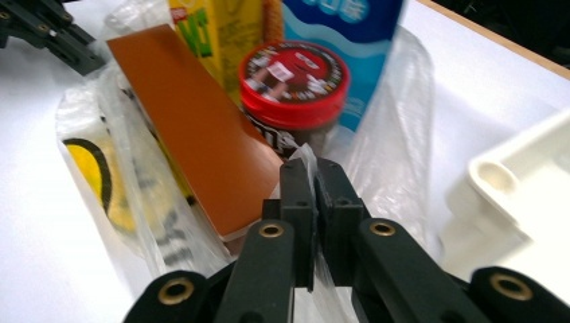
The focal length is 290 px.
Between the point at [18, 70] and the point at [192, 176], the lens is nearest to the point at [192, 176].
From the camera's viewpoint, the farther of the point at [65, 185] and the point at [187, 119] is the point at [65, 185].
The point at [100, 259] appears at a camera distance of 0.173 metres.
The point at [59, 76] is more remote from the camera than the point at [174, 31] by 0.054 metres.
In the real scene, the point at [59, 76] and the point at [192, 176] are separated by 0.226 metres, point to point.
